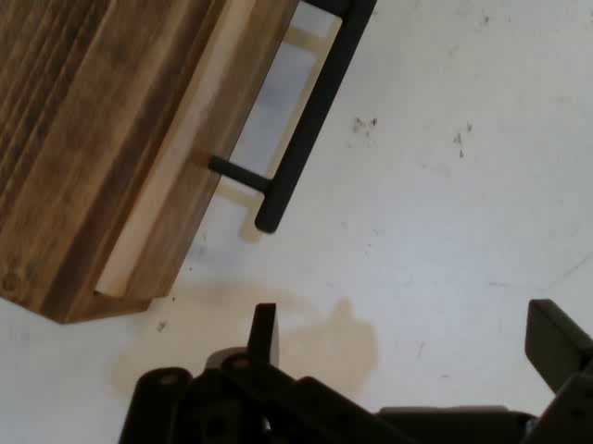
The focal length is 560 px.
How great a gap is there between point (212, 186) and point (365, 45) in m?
0.160

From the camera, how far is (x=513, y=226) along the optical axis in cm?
40.9

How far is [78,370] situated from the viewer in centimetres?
40.2

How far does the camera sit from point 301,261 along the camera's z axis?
40.9cm

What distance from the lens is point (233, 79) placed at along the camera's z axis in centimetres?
32.4

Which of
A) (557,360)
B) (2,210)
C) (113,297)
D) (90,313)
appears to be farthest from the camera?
(113,297)

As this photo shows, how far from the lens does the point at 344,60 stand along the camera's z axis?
1.158ft

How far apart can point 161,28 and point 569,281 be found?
32.1 cm

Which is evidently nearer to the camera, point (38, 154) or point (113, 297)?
point (38, 154)

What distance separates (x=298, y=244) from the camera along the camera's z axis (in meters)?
0.411

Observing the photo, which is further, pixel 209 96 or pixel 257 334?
pixel 209 96

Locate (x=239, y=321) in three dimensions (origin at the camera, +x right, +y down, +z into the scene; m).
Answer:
(-0.042, 0.072, 0.404)

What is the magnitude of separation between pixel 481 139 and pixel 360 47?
0.114 metres

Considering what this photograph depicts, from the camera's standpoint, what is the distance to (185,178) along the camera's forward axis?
0.315 metres

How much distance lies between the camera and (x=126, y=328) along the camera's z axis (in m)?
0.404

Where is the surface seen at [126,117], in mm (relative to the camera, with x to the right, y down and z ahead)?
(-85, -52, 281)

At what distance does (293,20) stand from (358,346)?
249 mm
